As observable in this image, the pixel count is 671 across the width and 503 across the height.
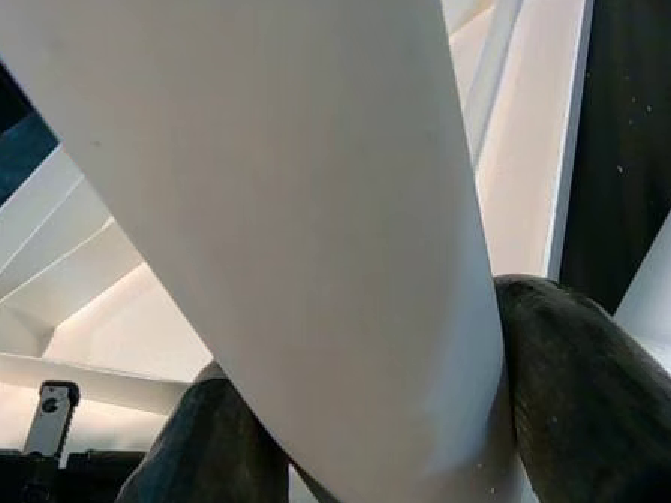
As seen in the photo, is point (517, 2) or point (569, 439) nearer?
point (569, 439)

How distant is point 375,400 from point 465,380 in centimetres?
1.2

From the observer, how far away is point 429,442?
0.068 metres

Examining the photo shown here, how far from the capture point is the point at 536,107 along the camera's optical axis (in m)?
0.304

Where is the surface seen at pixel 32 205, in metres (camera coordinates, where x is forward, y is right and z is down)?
(0.323, -0.163, -0.025)

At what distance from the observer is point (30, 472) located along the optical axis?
155 millimetres

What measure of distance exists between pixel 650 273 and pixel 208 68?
18.9cm

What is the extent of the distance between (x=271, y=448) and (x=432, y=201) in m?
0.034

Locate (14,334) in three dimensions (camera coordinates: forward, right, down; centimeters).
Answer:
(29.0, -15.6, 4.0)

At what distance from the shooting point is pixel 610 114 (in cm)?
29.9

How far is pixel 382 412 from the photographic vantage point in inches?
2.54

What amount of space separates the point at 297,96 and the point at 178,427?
3.7 cm

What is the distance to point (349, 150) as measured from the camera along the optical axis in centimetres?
5.3

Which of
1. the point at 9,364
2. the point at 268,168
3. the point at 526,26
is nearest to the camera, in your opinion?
the point at 268,168

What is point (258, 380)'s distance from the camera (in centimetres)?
6.4

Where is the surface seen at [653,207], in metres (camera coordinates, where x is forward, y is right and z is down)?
(0.250, 0.131, -0.018)

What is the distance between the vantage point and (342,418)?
0.065m

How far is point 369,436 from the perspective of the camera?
66 mm

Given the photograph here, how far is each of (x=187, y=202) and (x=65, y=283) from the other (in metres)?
0.285

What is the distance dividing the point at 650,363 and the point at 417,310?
2.8 centimetres

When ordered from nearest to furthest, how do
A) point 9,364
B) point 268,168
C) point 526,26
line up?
point 268,168
point 9,364
point 526,26

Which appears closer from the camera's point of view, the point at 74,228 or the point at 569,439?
the point at 569,439

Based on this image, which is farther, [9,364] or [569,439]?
[9,364]
